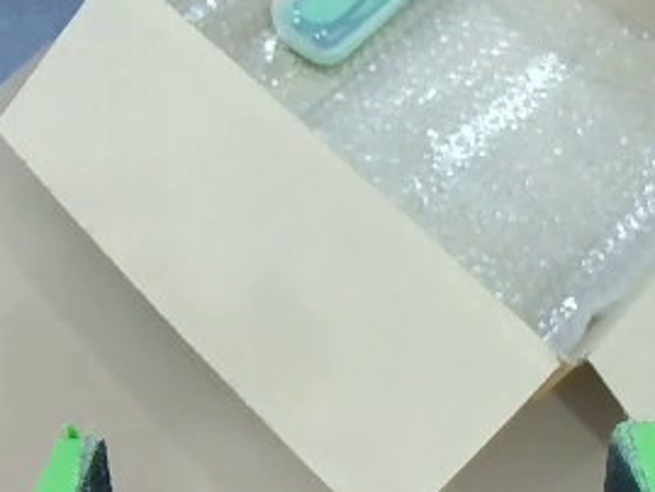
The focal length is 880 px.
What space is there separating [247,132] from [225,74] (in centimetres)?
3.6

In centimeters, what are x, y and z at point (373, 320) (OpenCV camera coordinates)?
(2.3, 3.7, 44.3)

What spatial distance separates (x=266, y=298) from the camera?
46.2cm

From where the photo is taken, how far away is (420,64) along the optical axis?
57.6cm

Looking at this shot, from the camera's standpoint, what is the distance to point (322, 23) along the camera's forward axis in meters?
0.564

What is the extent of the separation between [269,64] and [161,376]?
8.35 inches

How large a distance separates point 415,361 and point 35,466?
9.62 inches

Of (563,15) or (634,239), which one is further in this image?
(563,15)

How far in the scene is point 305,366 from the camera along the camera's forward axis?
454mm

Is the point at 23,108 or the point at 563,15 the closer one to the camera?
the point at 23,108

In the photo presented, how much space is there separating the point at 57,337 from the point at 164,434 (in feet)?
0.303

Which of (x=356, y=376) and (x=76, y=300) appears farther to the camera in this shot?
(x=76, y=300)

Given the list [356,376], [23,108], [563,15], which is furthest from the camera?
[563,15]

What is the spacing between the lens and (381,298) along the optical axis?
0.442 m

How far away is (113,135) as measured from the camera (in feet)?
1.629

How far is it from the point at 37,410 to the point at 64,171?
0.147 m

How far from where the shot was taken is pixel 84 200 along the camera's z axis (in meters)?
0.501

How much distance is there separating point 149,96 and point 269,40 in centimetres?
11.9

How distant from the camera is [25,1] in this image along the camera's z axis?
168.9 centimetres

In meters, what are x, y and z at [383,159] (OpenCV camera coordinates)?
(0.035, -0.054, 0.553)

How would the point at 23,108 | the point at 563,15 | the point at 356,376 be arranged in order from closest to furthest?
the point at 356,376 < the point at 23,108 < the point at 563,15

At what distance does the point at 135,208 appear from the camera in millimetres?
489

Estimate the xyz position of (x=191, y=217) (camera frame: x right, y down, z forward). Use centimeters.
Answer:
(-7.4, -1.5, 47.7)
